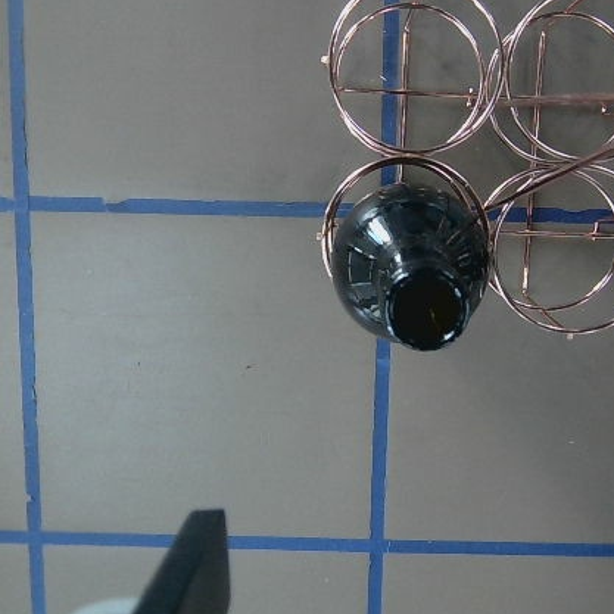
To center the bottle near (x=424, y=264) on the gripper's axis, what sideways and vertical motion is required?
Right: 0.1 cm / up: 5.5 cm.
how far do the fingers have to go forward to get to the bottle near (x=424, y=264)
About 5.2 cm.
